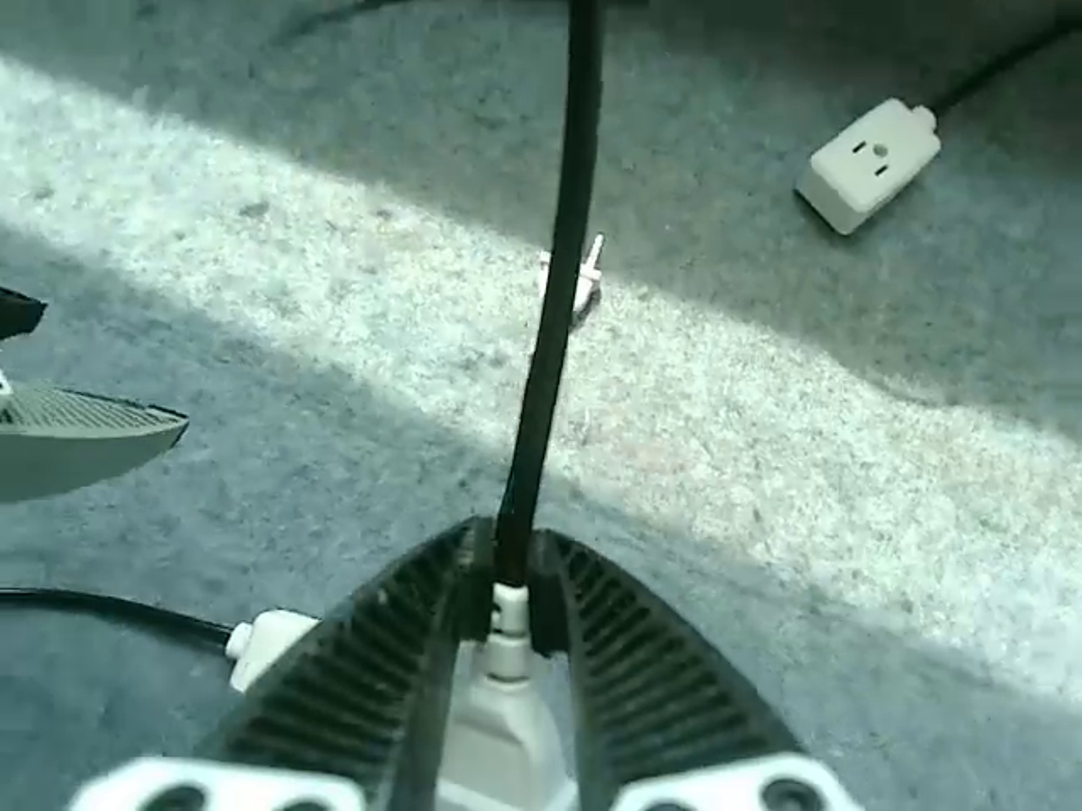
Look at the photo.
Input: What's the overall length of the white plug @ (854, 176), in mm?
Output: about 58 mm
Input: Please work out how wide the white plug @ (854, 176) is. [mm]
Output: about 31 mm
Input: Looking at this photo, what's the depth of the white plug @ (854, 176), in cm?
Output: about 28.5 cm
